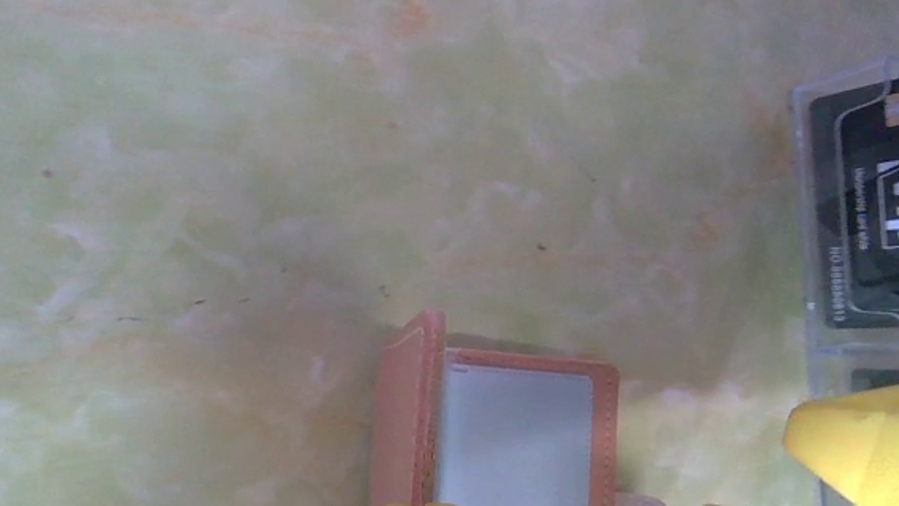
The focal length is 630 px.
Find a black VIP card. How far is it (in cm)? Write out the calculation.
Location: (863, 127)
Endpoints: (864, 88), (864, 327)
Apparent size = 327 - 88 = 239 px
True size: about 8.5 cm
Depth = focal length * true size / apparent size = 630 * 8.5 / 239 = 22.4 cm
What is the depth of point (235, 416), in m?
0.165
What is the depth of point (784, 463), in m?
0.227
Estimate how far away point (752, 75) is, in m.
0.226
